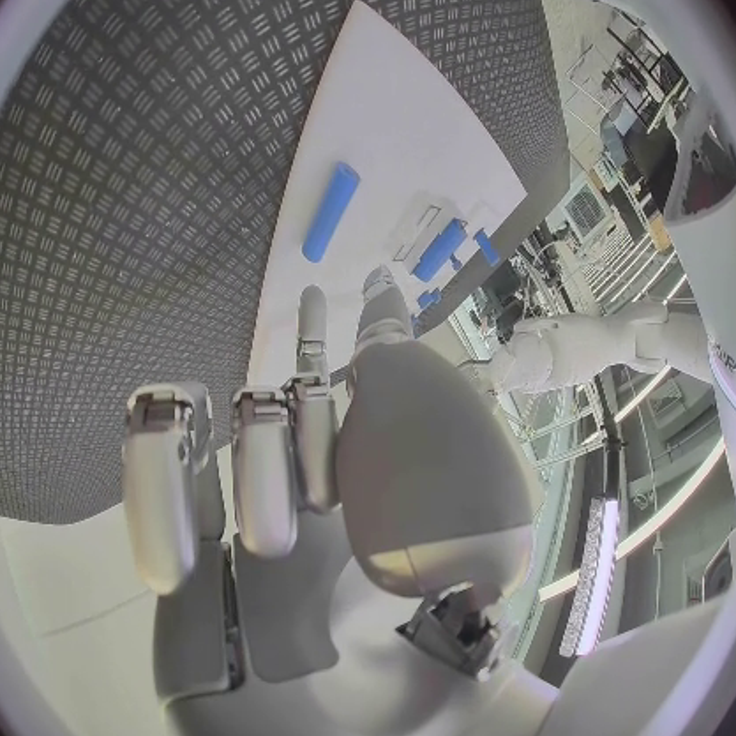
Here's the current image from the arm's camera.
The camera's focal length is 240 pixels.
From where this photo was taken, how far away is the surface at <521, 143>? (in cm) Number only. Answer: 18.4
What's the 3D distance the surface at <521, 143> to the surface at <302, 105>? (in cm) Number only. Answer: 24.9
What depth does the camera see the surface at <302, 105> at? (in cm) Number only. Answer: 7.7
Is the surface at <468, 202> more distant from the camera than 42 centimetres? (Y/N) Answer: N.
